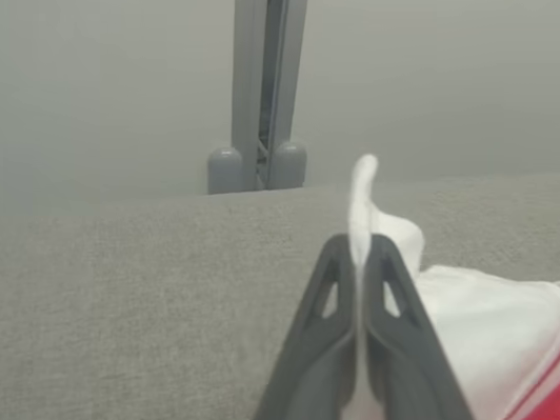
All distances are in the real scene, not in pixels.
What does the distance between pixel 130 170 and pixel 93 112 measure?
0.252 feet

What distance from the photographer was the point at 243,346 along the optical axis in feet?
0.70

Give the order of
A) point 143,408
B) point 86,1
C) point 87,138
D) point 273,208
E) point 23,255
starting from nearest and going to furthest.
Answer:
point 143,408 → point 23,255 → point 273,208 → point 86,1 → point 87,138

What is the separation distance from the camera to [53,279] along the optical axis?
24.3cm

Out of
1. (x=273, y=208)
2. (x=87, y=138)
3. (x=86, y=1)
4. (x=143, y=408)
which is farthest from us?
(x=87, y=138)

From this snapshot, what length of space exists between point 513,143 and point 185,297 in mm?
629

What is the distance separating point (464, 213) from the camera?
325 millimetres

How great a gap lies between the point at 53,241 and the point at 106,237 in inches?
0.93

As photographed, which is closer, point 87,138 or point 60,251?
point 60,251

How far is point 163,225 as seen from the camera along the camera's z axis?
28.4cm

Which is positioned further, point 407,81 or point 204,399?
point 407,81

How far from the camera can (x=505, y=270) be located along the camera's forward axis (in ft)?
0.90

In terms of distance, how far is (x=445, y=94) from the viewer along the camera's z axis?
64.1cm

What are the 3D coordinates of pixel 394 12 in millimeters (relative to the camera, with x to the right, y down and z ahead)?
(127, -222, 562)

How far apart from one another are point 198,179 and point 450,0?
0.36 m

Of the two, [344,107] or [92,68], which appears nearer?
[92,68]

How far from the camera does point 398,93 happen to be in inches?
24.73

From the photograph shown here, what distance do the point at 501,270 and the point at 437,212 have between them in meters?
0.06

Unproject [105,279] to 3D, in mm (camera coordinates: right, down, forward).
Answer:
(-76, 31, 244)

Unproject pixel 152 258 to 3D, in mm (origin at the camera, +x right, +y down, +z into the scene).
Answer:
(-60, 23, 260)

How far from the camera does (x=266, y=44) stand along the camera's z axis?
557 mm

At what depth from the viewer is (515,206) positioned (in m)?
0.34

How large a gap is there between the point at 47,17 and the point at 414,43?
0.37 m
